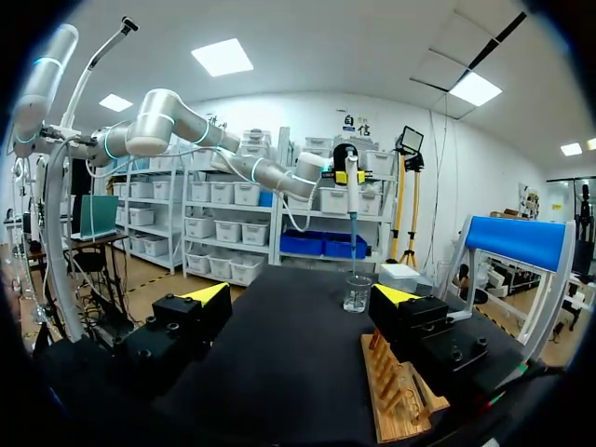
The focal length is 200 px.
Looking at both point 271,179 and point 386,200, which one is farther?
point 386,200

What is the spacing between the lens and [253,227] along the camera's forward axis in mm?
2018

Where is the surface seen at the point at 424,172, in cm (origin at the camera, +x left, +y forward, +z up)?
(-165.3, 223.7, 61.9)

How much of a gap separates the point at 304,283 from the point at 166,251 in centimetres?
278.5

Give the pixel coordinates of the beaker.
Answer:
[357,294]

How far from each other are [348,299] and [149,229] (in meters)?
2.873

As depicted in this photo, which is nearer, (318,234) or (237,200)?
(237,200)

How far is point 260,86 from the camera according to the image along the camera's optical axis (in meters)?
2.220

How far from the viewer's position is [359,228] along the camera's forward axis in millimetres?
2382

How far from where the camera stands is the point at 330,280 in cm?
66.1

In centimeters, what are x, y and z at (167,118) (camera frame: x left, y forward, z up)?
(35.8, 38.0, 26.5)

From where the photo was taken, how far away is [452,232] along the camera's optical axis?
2.225m

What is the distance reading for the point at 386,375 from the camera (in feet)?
0.585

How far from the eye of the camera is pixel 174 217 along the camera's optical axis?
97.90 inches

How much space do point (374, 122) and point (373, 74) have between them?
67.7cm

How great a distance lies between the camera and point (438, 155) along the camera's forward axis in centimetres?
219.5

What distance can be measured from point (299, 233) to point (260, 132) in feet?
4.054

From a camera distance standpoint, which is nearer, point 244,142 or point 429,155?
point 244,142
